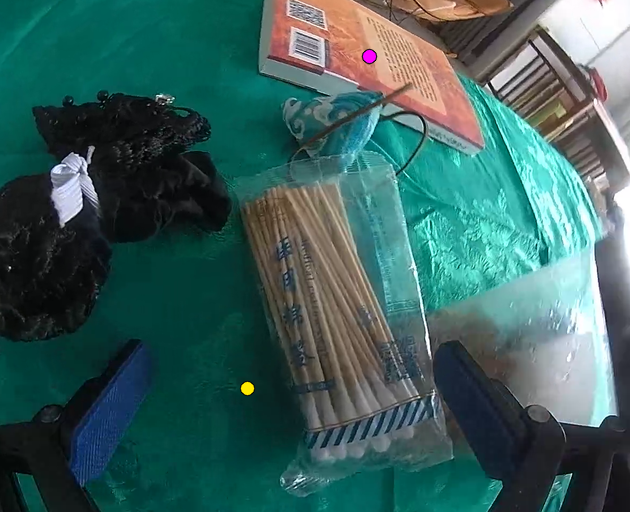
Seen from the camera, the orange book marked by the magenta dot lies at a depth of 21.6 centimetres.
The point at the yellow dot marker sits 12.0 centimetres from the camera.
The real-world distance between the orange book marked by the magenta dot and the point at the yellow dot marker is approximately 23.4 centimetres.
